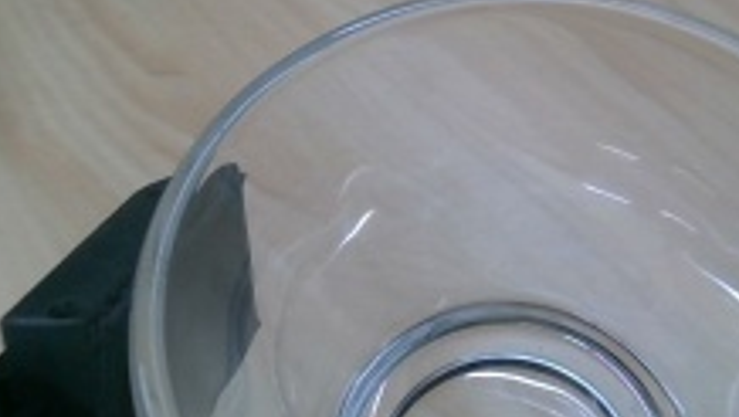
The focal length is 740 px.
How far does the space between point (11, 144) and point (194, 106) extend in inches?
3.13

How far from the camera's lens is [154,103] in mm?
342

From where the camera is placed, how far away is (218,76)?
348mm

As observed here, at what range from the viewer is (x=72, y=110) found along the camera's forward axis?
34.5cm

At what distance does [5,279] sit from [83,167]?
5.4 cm

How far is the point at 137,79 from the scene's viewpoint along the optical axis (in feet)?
1.154

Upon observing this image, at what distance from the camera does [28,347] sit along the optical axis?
0.223ft

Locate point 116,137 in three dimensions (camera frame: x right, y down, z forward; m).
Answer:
(-0.109, -0.032, 0.334)

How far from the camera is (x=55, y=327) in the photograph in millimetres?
67

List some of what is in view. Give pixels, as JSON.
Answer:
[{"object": "glass", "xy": [544, 306]}]

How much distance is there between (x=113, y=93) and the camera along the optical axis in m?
0.348

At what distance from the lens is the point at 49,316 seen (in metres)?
0.068

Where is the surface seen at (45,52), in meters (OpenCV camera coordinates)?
(-0.154, -0.076, 0.366)
